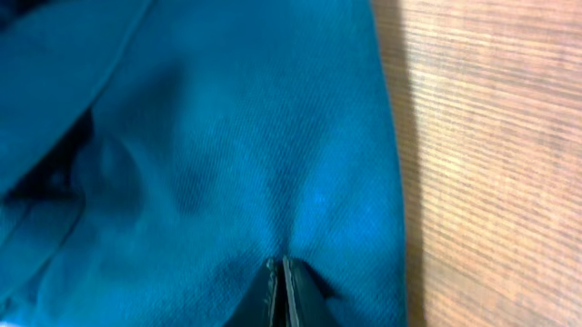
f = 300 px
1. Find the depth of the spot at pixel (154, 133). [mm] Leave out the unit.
130
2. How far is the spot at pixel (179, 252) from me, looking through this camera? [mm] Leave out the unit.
114
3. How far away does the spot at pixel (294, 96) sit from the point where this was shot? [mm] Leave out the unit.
107
